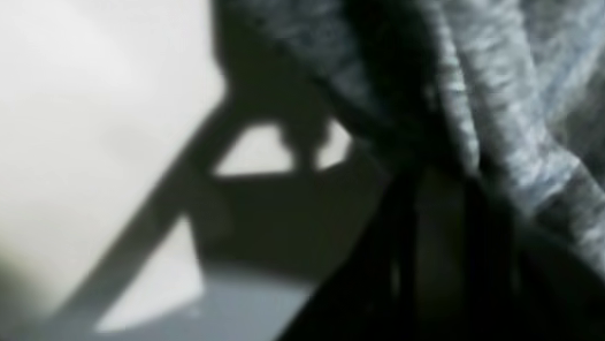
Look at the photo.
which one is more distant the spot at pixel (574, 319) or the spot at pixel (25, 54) The spot at pixel (25, 54)
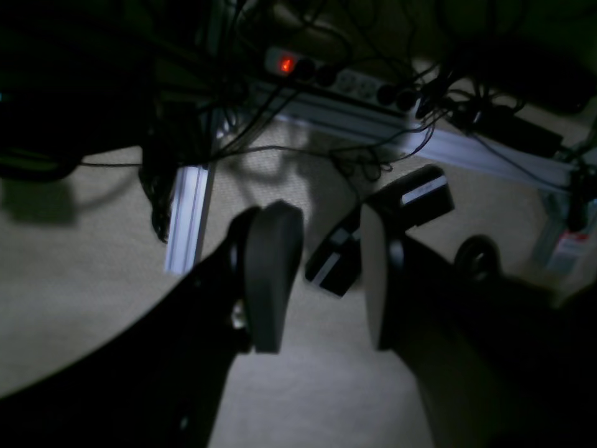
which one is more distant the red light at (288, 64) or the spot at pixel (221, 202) The spot at pixel (221, 202)
